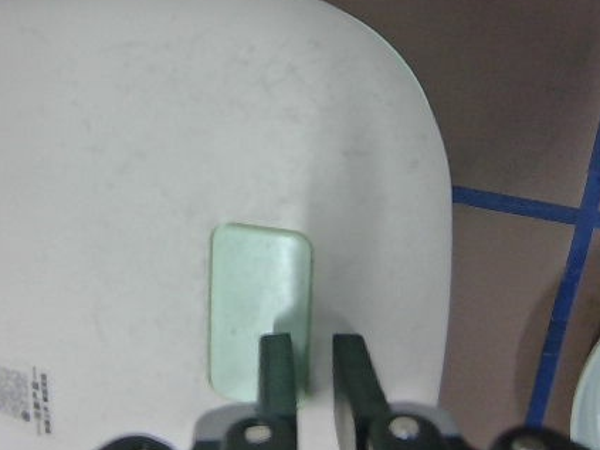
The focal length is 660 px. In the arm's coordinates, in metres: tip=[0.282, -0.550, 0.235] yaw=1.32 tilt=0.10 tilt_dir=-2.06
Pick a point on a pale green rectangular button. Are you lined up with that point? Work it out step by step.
Pale green rectangular button: at (260, 295)
Where the gripper would land: (315, 324)
Error right in the image ~ -0.017 m
Error up in the image ~ 0.009 m
Image right, in the arm's axes = (cos(yaw), sin(yaw)) = (cos(1.32), sin(1.32)) = (0.248, 0.969)
Image up, in the arm's axes = (-sin(yaw), cos(yaw)) = (-0.969, 0.248)
Move = error right * image right + error up * image up = -0.017 * (0.248, 0.969) + 0.009 * (-0.969, 0.248) = (-0.013, -0.014) m
Goal = tip + move = (0.282, -0.550) + (-0.013, -0.014) = (0.269, -0.564) m
Length of the move = sqrt((-0.013)**2 + (-0.014)**2) = 0.019 m
Lined up (within 0.02 m)? 0.019 < 0.02, so yes
